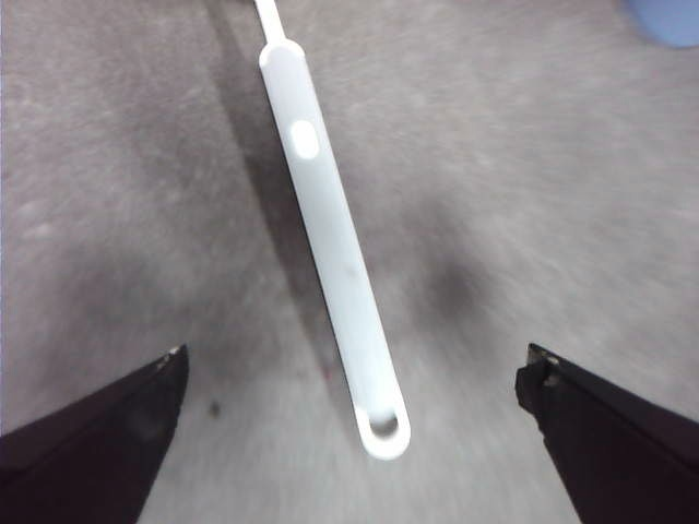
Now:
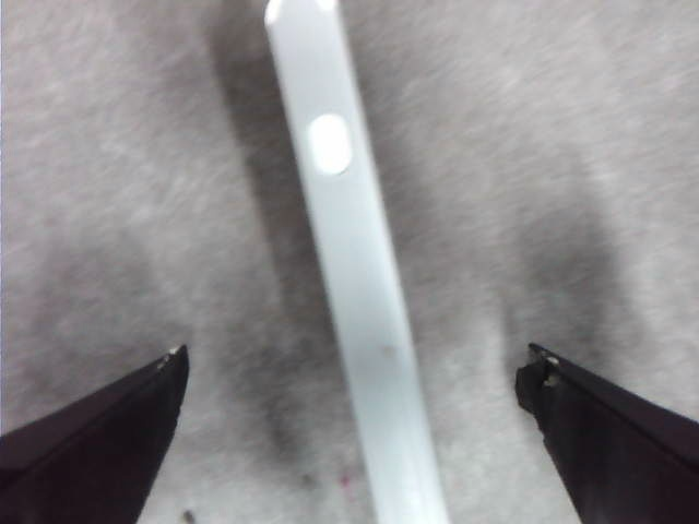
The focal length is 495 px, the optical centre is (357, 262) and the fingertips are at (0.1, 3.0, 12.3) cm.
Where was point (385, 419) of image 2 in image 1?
[353, 325]
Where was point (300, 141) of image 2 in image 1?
[285, 138]
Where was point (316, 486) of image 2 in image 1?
[307, 380]
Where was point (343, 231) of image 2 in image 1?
[315, 199]
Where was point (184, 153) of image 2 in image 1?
[200, 156]
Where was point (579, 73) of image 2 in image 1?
[463, 96]
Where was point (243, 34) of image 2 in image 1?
[238, 77]
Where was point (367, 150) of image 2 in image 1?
[329, 146]
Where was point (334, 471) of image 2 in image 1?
[319, 368]
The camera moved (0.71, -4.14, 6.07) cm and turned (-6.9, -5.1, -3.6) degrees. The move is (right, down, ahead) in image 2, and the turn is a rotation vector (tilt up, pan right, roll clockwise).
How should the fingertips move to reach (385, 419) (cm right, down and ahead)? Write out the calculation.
In image 1: (353, 325)
Lens distortion: small
Corrected for the turn = (353, 325) rotated by (6.9, 5.1, 3.6) degrees = (395, 266)
Shift in y = 266 − 419 = -153 px
Pixels from centre = 266 − 262 = 4 px
Depth = (focal length × move down − pixels from centre × move ahead) / shift = (495 × (-4.14) − 4 × 6.07) / (-153) = (-2049.3 − 24.28) / (-153) = -2073.58 / (-153) = 13.6 cm
Right of the camera = (x − centre x) × depth / focal length = (385 − 357) × 13.6 / 495 = 0.8 cm
Down from the camera = (y − centre y) × depth / focal length = (419 − 262) × 13.6 / 495 = 4.3 cm
Offset = (right, down, depth) − fingertips = (0.8, 4.3, 13.6) − (0.1, 3.0, 12.3) = (0.7, 1.3, 1.3) cm
Between the fingers? maybe
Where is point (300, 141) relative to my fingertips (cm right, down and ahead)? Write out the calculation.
In image 1: (285, 138)
Lens distortion: small
Corrected for the turn = (285, 138) rotated by (6.9, 5.1, 3.6) degrees = (338, 71)
Shift in y = 71 − 141 = -70 px
Pixels from centre = 71 − 262 = -191 px
Depth = (focal length × move down − pixels from centre × move ahead) / shift = (495 × (-4.14) − (-191) × 6.07) / (-70) = (-2049.3 − (-1159.37)) / (-70) = -889.93 / (-70) = 12.7 cm
Right of the camera = (x − centre x) × depth / focal length = (300 − 357) × 12.7 / 495 = -1.5 cm
Down from the camera = (y − centre y) × depth / focal length = (141 − 262) × 12.7 / 495 = -3.1 cm
Offset = (right, down, depth) − fingertips = (-1.5, -3.1, 12.7) − (0.1, 3.0, 12.3) = (-1.6, -6.1, 0.4) cm
Between the fingers? no
